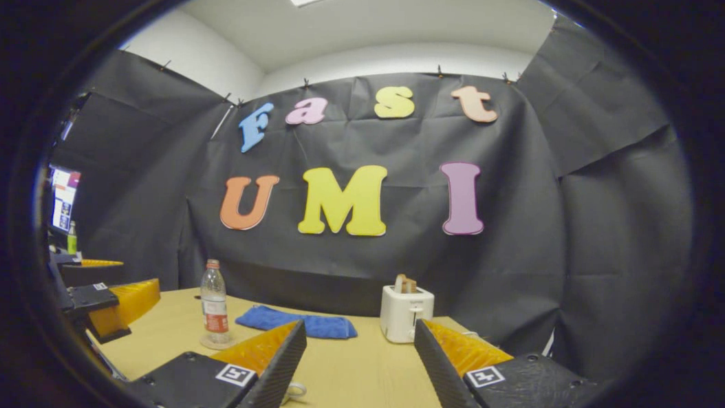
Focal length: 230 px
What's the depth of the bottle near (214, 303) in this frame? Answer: 34.3 cm.
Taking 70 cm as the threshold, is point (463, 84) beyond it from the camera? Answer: Yes.
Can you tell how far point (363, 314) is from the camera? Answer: 70.4 cm.
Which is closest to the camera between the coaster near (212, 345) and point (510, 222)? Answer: The coaster near (212, 345).
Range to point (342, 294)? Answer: 72.6 cm.
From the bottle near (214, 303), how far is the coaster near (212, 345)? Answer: 12.8 cm.
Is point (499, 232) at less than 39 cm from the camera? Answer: No.
